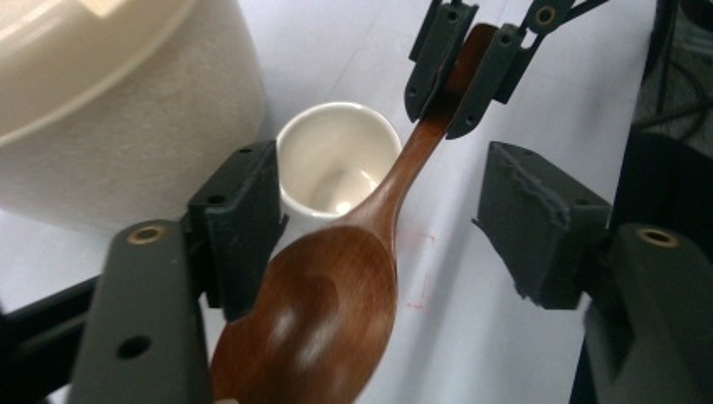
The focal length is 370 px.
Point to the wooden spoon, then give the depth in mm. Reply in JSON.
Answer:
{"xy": [337, 295], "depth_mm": 95}

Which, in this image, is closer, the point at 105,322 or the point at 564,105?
the point at 105,322

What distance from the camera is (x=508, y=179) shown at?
0.093m

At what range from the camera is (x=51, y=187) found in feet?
0.498

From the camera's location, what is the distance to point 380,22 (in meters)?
0.293

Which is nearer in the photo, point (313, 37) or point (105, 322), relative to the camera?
point (105, 322)

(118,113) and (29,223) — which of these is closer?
(118,113)

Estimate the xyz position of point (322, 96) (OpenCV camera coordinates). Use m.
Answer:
(-0.024, -0.077, 0.268)

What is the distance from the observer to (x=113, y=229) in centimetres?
20.8

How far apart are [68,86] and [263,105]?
0.135 meters

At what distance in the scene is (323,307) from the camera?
9.4cm

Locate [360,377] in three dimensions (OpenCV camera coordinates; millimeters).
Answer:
(2, 48, 99)

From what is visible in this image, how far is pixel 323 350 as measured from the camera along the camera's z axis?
0.097 metres

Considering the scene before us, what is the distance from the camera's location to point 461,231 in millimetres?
220

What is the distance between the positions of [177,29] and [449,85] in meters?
0.108

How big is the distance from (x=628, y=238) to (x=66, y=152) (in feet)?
0.582

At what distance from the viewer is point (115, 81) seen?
119mm

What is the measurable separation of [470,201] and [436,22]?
12.9 cm
